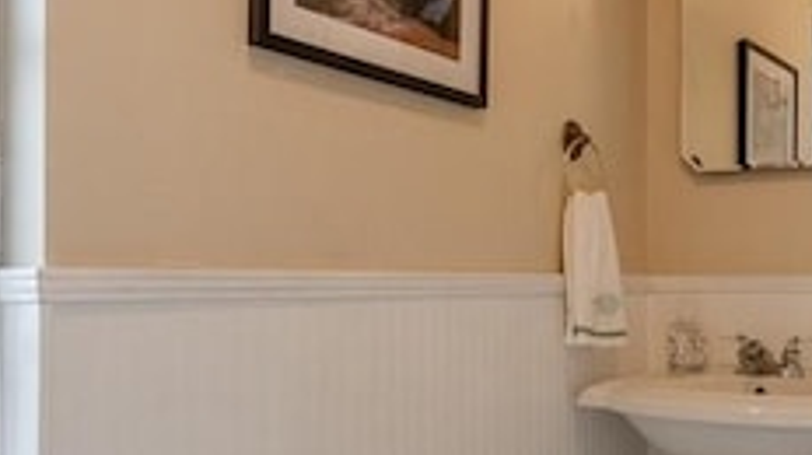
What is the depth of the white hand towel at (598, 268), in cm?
202.0
